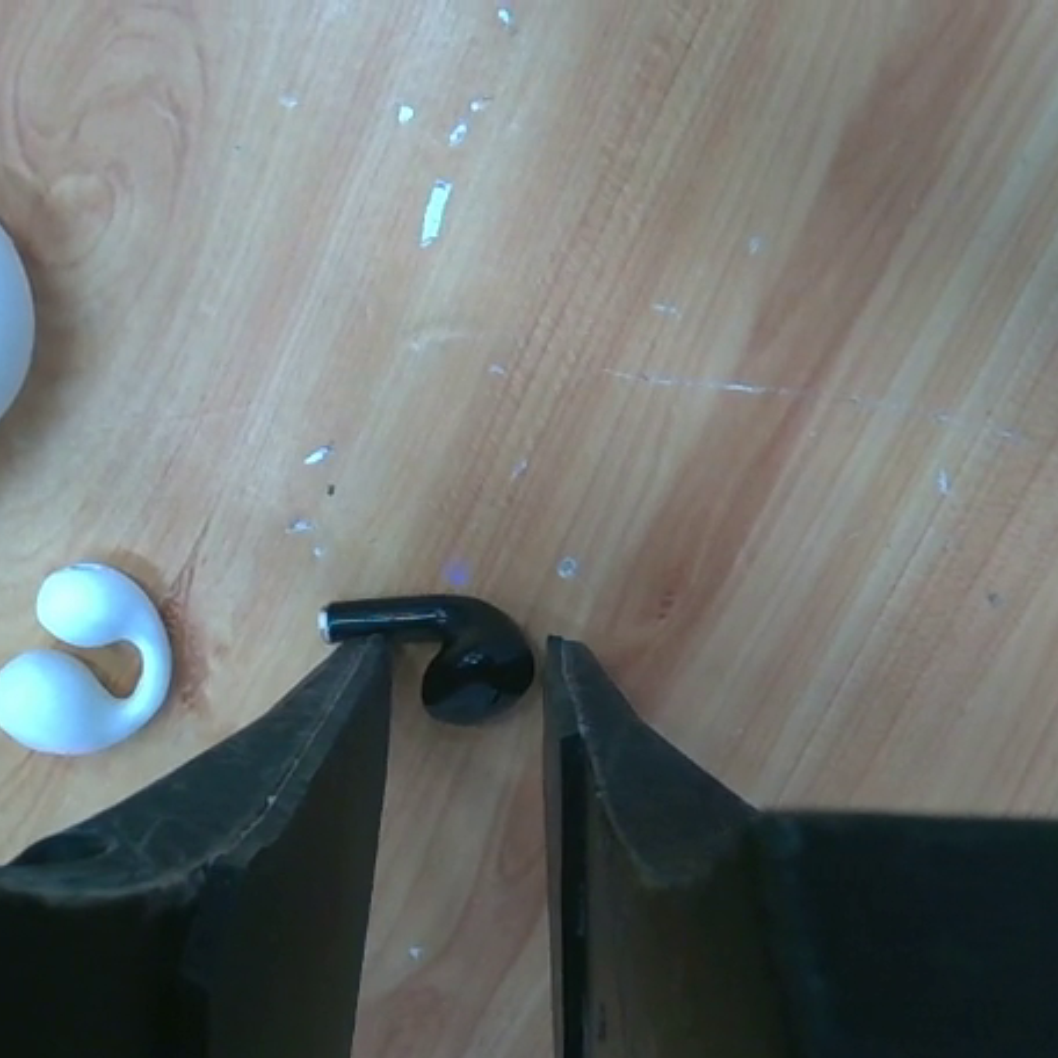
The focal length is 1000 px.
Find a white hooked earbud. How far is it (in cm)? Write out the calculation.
Location: (54, 708)
Opposite edges: (47, 753), (132, 583)
Size in the image = sqrt((132 - 47)^2 + (753 - 583)^2) = 190 px
Physical size ≈ 2.7 cm
Depth = focal length * physical size / size in the image = 1000 * 2.7 / 190 = 14.2 cm
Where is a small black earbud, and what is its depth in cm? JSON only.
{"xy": [476, 678], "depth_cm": 14.5}
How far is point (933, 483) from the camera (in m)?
0.15
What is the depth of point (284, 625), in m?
0.15
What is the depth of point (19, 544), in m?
0.15
